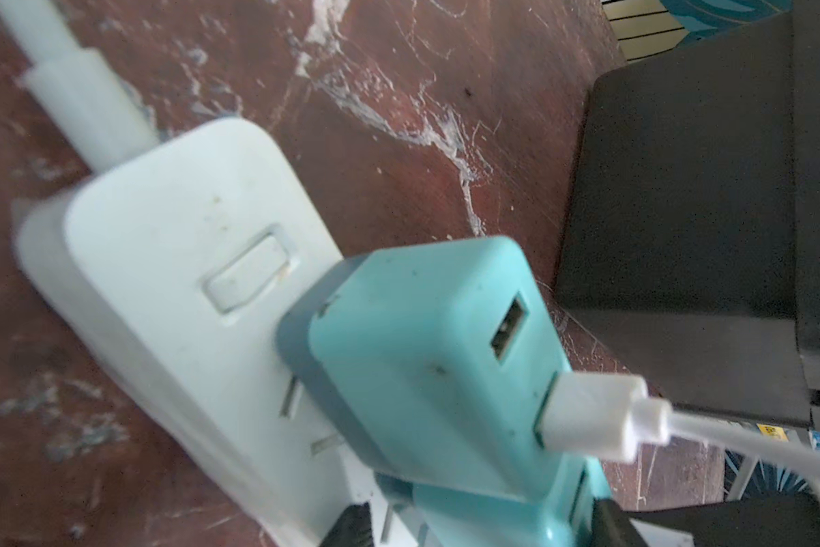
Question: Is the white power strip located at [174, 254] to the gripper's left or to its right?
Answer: Left.

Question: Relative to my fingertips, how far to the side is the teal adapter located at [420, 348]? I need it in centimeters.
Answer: Left: 0.8 cm.

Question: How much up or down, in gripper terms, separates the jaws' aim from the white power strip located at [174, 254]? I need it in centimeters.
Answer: Up: 5.7 cm.

